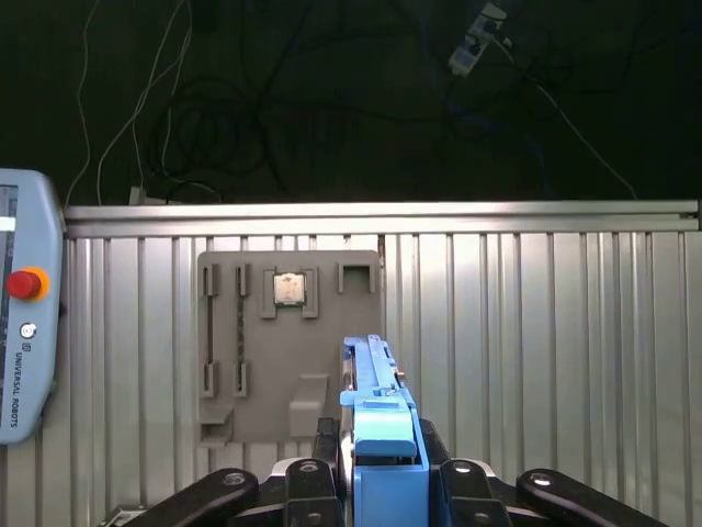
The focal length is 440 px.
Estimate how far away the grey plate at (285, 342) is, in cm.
50.3
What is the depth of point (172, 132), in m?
1.351
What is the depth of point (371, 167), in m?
1.351
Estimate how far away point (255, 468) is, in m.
0.499
